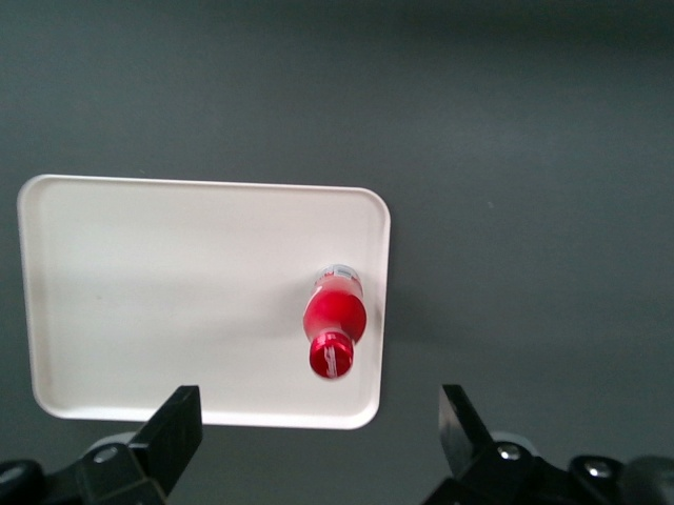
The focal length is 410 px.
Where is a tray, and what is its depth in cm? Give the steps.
Location: (158, 285)
Edges: (26, 295), (385, 309)
Size in pixels = sqrt((385 - 26)**2 + (309 - 295)**2) = 359 px
Actual size ~ 38.6 cm
Depth = focal length * actual size / size in pixels = 410 * 38.6 / 359 = 44.1 cm
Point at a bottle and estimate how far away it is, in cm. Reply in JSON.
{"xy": [335, 322], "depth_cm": 29.2}
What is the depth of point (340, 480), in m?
0.47
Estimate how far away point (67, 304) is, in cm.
43.4
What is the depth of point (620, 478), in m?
0.08
